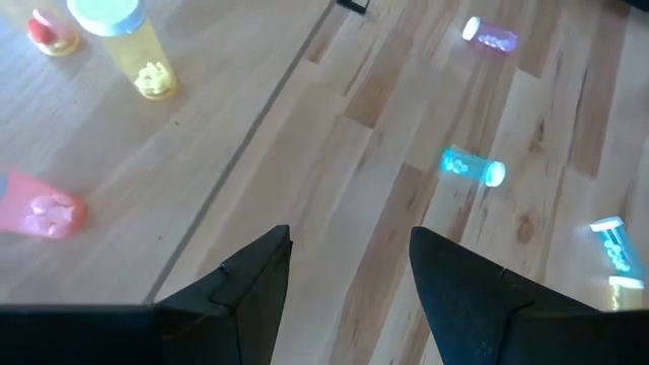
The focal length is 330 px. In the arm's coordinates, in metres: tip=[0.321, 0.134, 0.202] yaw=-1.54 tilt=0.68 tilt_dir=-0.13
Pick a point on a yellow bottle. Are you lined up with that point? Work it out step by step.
Yellow bottle: pixel (114, 19)
Where the gripper would land if it went straight down: (310, 276)
Offset right in the picture ≈ -0.093 m
Offset up in the picture ≈ 0.087 m
Picture right, in the arm's axes = (cos(yaw), sin(yaw)) = (cos(-1.54), sin(-1.54)) = (0.031, -1.000)
Picture up, in the arm's axes = (-sin(yaw), cos(yaw)) = (1.000, 0.031)
Move = offset right × picture right + offset up × picture up = -0.093 × (0.031, -1.000) + 0.087 × (1.000, 0.031) = (0.084, 0.096) m
New position = tip + move = (0.321, 0.134) + (0.084, 0.096) = (0.405, 0.230) m
Length of the move = √(0.084² + 0.096²) = 0.128 m
Lined up (within 0.02 m)? 0.128 ≥ 0.02, so no
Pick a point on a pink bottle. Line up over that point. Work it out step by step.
Pink bottle: pixel (42, 212)
Where the gripper would land if it went straight down: (310, 276)
Offset right in the picture ≈ -0.132 m
Offset up in the picture ≈ 0.019 m
Picture right, in the arm's axes = (cos(yaw), sin(yaw)) = (cos(-1.54), sin(-1.54)) = (0.031, -1.000)
Picture up, in the arm's axes = (-sin(yaw), cos(yaw)) = (1.000, 0.031)
Move = offset right × picture right + offset up × picture up = -0.132 × (0.031, -1.000) + 0.019 × (1.000, 0.031) = (0.015, 0.133) m
New position = tip + move = (0.321, 0.134) + (0.015, 0.133) = (0.336, 0.267) m
Length of the move = √(0.015² + 0.133²) = 0.134 m
Lined up to begin with (within 0.02 m)? 0.134 ≥ 0.02, so no
